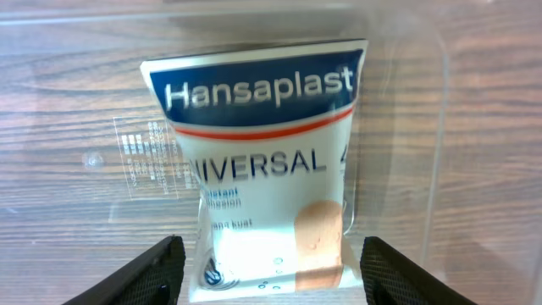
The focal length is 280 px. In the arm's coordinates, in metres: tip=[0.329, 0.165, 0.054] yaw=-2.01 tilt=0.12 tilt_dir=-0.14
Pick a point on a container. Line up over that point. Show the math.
Container: at (441, 194)
Where the gripper would land: (268, 242)
Offset right in the image ≈ 0.094 m
Offset up in the image ≈ -0.007 m, ignoring height (the point only appears above the landing spot because of the viewpoint)
Image right, in the arm's axes = (cos(yaw), sin(yaw)) = (cos(-2.01), sin(-2.01)) = (-0.425, -0.905)
Image up, in the arm's axes = (-sin(yaw), cos(yaw)) = (0.905, -0.425)
Move = offset right × image right + offset up × image up = 0.094 × (-0.425, -0.905) + (-0.007) × (0.905, -0.425) = (-0.046, -0.082) m
Target = tip + move = (0.329, 0.165) + (-0.046, -0.082) = (0.283, 0.083) m
Distance to move = √((-0.046)² + (-0.082)²) = 0.094 m
Lined up before the move (within 0.02 m)? 0.094 ≥ 0.02, so no
